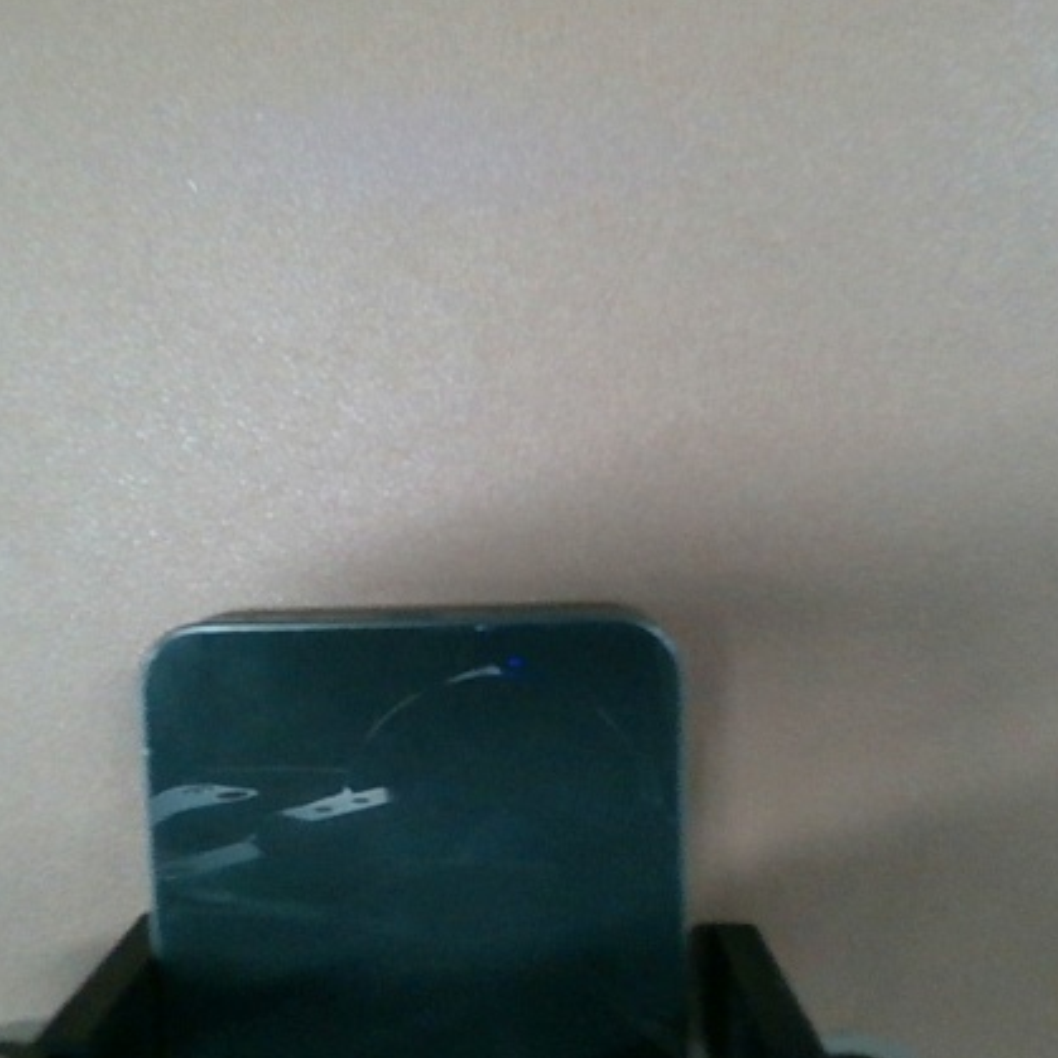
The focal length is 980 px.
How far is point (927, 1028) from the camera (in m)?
0.15
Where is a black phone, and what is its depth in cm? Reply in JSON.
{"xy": [417, 811], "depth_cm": 12.8}
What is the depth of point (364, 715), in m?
0.13
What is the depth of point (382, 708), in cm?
12.7
